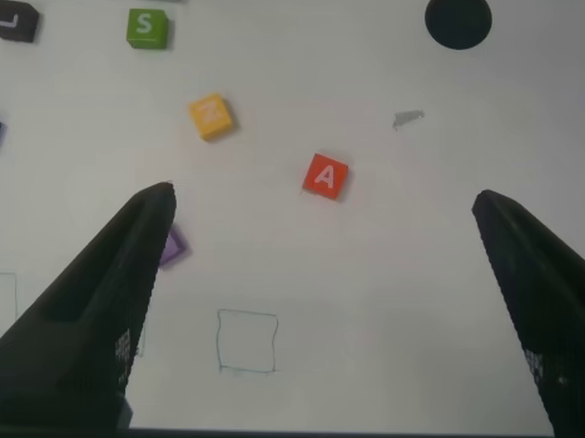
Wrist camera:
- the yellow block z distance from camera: 34 cm.
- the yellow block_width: 3 cm.
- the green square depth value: 35 cm.
